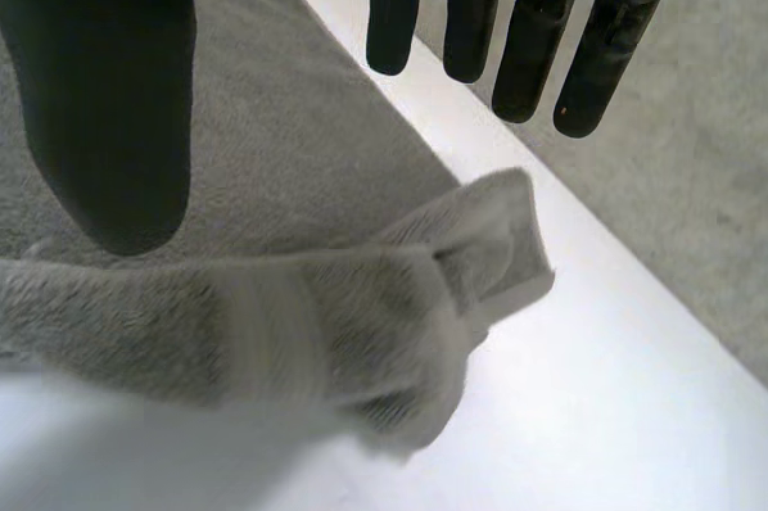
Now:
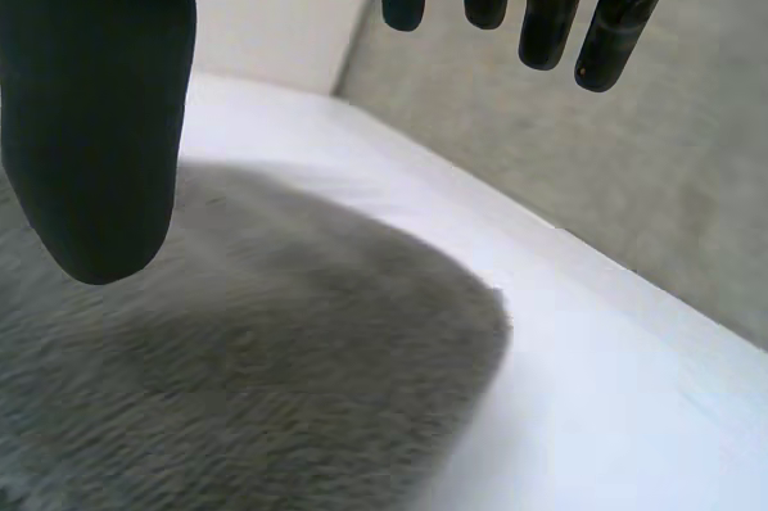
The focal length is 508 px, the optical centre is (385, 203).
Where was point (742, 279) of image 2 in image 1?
out of view
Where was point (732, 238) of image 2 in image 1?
out of view
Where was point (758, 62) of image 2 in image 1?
out of view
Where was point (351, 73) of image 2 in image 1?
out of view
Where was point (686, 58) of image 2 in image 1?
out of view
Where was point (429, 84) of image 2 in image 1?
out of view
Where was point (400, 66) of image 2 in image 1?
out of view
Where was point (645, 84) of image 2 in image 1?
out of view
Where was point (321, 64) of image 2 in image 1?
out of view
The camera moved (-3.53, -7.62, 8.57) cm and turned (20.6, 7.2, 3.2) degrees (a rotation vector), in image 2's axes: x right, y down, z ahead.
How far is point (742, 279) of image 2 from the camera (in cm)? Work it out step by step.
Match in image 1: out of view, so can't triangulate
Estimated depth ≈ 52.4 cm
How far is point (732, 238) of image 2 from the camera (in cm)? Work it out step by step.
Match in image 1: out of view, so can't triangulate
Estimated depth ≈ 53.0 cm
